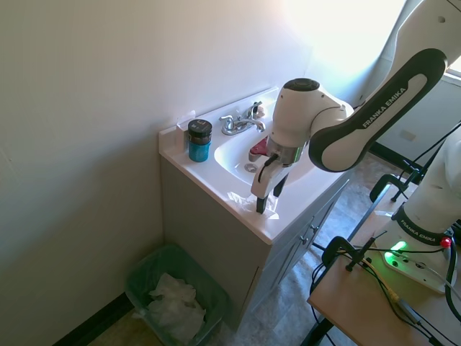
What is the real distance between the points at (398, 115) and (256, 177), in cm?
29.7
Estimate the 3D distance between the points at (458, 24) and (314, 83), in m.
0.23
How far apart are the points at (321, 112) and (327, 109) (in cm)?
1.3
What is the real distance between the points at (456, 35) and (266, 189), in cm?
41.8
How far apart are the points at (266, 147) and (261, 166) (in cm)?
5.7
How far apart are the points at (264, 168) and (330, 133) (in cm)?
16.1
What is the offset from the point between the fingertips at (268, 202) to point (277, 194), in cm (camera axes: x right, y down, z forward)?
2.9, -2.1, 1.9
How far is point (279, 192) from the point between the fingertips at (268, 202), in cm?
4.4
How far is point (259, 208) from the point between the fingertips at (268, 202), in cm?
5.2
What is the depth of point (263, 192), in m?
0.65
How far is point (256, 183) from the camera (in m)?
0.65
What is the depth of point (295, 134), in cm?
60.4
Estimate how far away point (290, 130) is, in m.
0.60
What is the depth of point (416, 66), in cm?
43.8
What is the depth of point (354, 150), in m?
0.51
